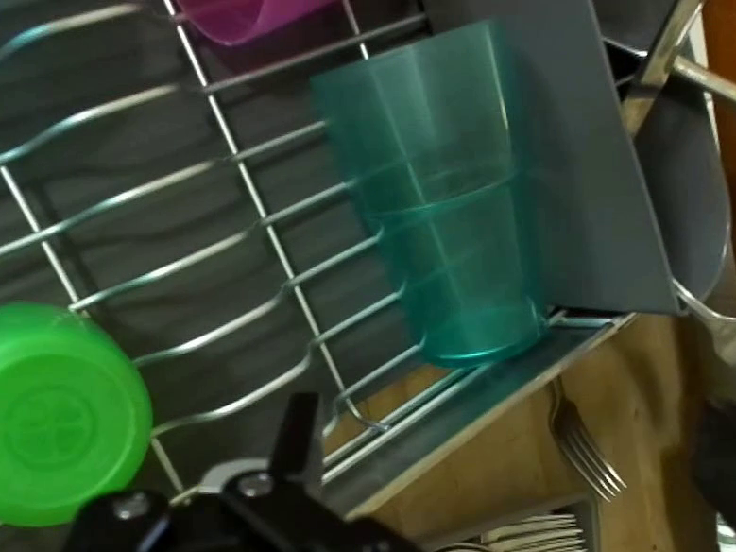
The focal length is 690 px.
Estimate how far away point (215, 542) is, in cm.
11.1
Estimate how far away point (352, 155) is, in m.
0.29
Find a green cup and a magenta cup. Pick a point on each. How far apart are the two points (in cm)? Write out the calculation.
Green cup: at (422, 114), depth ≈ 27.6 cm
Magenta cup: at (233, 29), depth ≈ 28.9 cm
Gap in the image plane ≈ 8.7 cm
Depth gap = 28.9 - 27.6 = 1.3 cm
Distance = √(gap in the image plane² + depth gap²) = √(8.7² + 1.3²) = 8.8 cm
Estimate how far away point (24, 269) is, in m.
0.29
